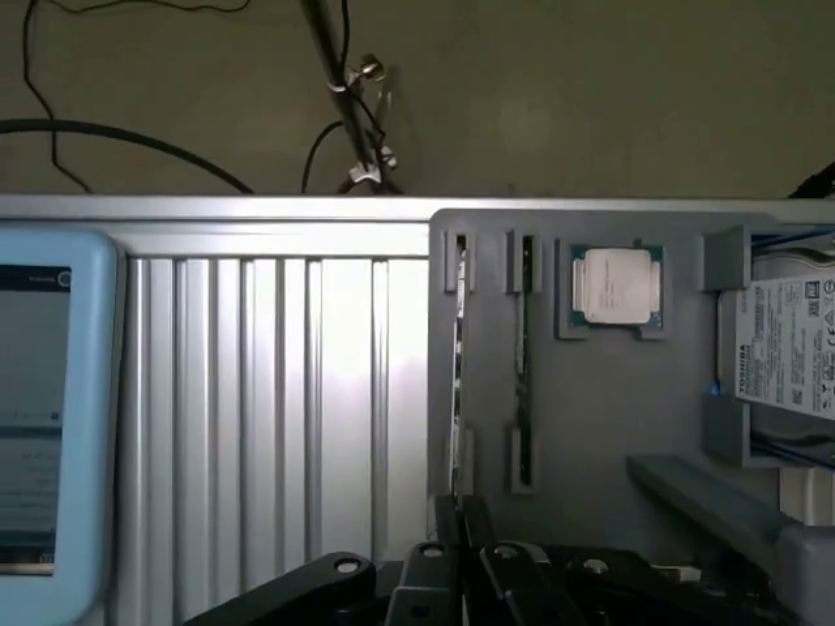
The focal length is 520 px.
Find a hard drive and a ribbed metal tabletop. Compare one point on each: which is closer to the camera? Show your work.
Hard drive: pixel (791, 351), depth ≈ 23.7 cm
Ribbed metal tabletop: pixel (275, 390), depth ≈ 30.6 cm
Compare the depths: 23.7 < 30.6
Answer: hard drive
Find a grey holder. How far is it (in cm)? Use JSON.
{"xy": [587, 419], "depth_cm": 29.9}
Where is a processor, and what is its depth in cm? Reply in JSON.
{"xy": [615, 284], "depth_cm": 28.6}
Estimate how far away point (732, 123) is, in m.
1.194
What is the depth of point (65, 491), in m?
0.268
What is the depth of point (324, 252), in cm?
30.6
